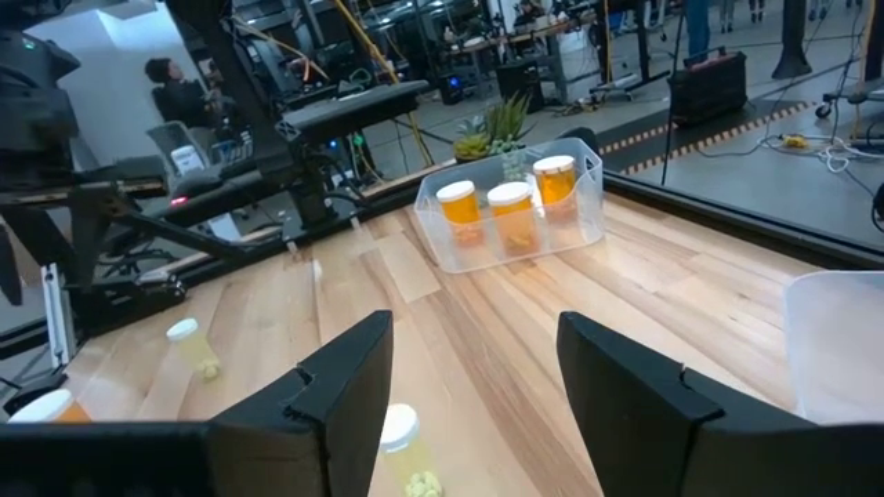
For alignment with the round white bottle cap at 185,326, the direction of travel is left.
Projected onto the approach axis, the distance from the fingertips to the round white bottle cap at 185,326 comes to 27.7 cm.
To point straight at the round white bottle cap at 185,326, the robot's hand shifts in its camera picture down.
